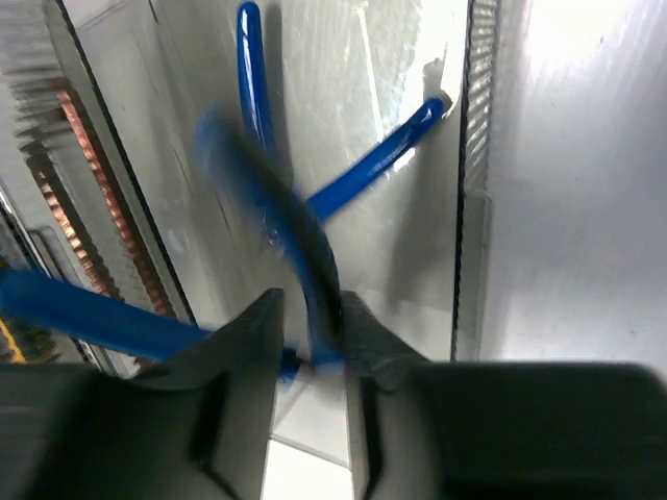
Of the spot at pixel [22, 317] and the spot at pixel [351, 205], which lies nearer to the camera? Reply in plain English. Of the spot at pixel [22, 317] and the spot at pixel [351, 205], the camera is closer to the spot at pixel [22, 317].
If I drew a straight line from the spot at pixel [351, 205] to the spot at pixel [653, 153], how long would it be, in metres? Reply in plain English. The Euclidean distance from the spot at pixel [351, 205] to the spot at pixel [653, 153] measures 0.115 m.
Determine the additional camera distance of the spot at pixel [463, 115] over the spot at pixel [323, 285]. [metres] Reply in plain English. The spot at pixel [463, 115] is farther from the camera than the spot at pixel [323, 285] by 0.036 m.
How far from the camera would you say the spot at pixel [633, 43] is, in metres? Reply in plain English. The spot at pixel [633, 43] has a depth from the camera of 0.123 m.
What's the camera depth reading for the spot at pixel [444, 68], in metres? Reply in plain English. The z-distance from the camera to the spot at pixel [444, 68] is 0.151 m.
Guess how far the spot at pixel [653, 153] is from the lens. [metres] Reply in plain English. Along the camera's viewing axis, the spot at pixel [653, 153] is 0.132 m out.
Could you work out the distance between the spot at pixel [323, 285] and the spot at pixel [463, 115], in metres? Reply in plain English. The direct distance between the spot at pixel [323, 285] and the spot at pixel [463, 115] works out to 0.089 m.
